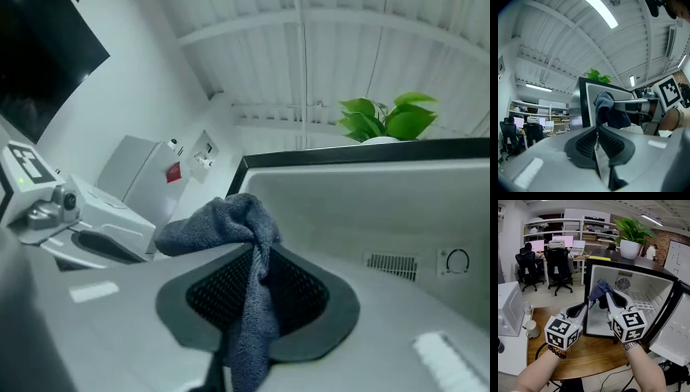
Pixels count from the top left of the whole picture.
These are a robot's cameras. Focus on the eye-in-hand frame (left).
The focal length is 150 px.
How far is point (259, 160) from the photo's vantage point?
0.190 m

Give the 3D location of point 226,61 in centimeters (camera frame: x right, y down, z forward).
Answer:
(-29.3, -175.5, 159.3)

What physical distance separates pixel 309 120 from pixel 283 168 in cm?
240.5

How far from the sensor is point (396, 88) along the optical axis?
98.7 cm

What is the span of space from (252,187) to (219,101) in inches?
96.02

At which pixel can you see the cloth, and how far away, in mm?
[249, 289], 109 mm

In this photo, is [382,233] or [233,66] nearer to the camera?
[382,233]

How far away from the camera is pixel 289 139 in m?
2.648

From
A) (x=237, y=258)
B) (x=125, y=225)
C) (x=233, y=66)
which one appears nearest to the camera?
(x=237, y=258)

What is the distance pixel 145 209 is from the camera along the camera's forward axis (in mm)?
1148

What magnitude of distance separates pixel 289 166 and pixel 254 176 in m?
0.048

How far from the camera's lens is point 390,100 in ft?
3.802

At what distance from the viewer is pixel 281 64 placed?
1399 mm

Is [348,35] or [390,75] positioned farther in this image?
[390,75]

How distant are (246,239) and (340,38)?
1897mm

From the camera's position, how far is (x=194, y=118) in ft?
6.358

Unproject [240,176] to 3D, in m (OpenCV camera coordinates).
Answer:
(-0.006, -0.025, 0.202)

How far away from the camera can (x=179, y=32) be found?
1207 millimetres
